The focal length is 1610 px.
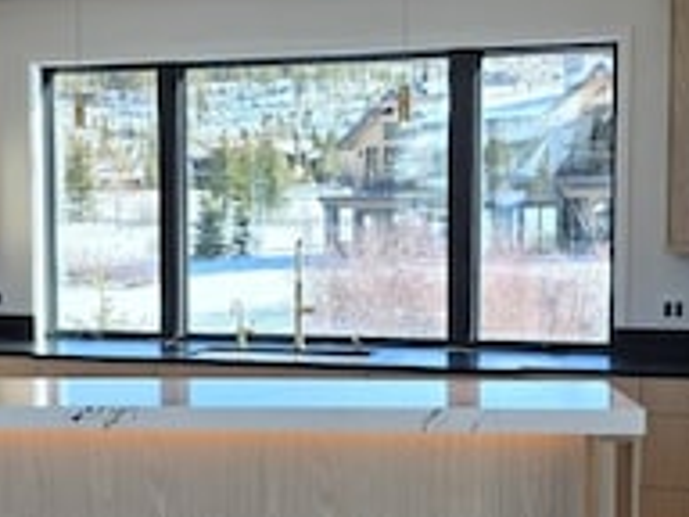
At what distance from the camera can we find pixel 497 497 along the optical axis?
3.73 meters

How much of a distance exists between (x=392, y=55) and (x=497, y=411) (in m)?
3.56

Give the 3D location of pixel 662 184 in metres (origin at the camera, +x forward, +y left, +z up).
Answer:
(6.52, -1.25, 0.29)

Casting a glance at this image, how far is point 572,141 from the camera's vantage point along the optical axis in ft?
21.9

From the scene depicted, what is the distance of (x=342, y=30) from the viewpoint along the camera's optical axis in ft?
22.4

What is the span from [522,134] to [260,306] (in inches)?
53.7

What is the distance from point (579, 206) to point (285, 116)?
133cm

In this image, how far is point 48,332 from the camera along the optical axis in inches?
291

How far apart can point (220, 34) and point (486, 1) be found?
1.15 metres

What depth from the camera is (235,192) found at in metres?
7.13

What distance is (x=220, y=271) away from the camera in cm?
717

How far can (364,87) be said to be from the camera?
274 inches

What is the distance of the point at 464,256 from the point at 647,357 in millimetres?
861

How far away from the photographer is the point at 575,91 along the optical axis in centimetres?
668

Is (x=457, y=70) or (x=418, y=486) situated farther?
(x=457, y=70)

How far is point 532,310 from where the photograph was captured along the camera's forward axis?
22.2ft

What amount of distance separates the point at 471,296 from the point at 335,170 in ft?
2.64

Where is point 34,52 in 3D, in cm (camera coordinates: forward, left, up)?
(718, 140, 93)

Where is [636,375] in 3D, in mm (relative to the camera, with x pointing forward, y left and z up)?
(6124, -1084, -439)
